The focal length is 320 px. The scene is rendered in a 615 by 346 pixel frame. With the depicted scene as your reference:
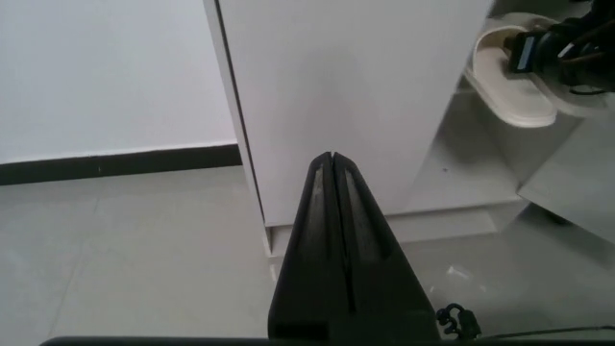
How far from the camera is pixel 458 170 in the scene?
21.31 inches

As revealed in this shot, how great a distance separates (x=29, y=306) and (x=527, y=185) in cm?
85.9

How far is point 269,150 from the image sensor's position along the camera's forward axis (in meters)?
0.36

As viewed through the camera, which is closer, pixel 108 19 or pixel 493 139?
pixel 108 19

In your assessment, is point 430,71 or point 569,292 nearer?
point 430,71

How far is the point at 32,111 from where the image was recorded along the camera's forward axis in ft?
1.81

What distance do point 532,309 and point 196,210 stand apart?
2.136 ft

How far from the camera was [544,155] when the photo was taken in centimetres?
46.0

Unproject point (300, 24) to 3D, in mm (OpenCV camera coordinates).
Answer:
(-4, -121, 251)

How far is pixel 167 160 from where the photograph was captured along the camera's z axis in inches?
25.65

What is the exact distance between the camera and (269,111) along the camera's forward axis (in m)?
0.32

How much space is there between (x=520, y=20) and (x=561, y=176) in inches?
9.22

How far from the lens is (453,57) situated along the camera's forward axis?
0.29 meters

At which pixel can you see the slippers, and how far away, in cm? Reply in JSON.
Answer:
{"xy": [508, 82], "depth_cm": 34.9}

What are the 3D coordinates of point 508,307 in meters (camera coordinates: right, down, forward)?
(0.361, 0.233, 0.549)

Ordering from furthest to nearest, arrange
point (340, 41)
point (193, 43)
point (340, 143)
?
point (193, 43) → point (340, 143) → point (340, 41)

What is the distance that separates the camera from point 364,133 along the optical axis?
0.35 metres

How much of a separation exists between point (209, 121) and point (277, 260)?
0.29 meters
